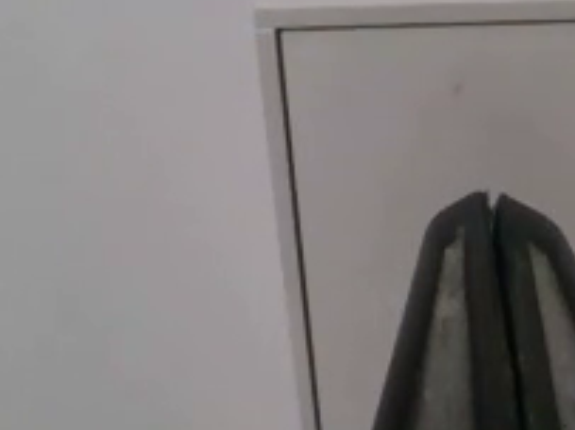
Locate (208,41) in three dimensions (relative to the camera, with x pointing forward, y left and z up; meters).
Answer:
(0.703, 0.055, 0.126)

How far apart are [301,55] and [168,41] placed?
1.026ft

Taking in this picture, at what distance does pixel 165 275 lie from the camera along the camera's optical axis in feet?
2.74

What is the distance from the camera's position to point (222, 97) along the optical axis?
0.73 meters

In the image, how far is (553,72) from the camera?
0.41m

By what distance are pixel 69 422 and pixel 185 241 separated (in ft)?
0.87

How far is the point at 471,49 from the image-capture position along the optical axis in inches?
16.06

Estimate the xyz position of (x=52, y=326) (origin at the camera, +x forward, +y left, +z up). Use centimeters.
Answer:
(87.5, 20.9, -10.3)

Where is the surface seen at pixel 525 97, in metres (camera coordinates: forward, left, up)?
(0.421, -0.109, 0.054)

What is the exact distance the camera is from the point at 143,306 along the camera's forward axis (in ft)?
2.81

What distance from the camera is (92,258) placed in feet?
2.71

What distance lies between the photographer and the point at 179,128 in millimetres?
747

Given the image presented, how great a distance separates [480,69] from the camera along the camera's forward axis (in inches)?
16.28

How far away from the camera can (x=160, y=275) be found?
32.90 inches
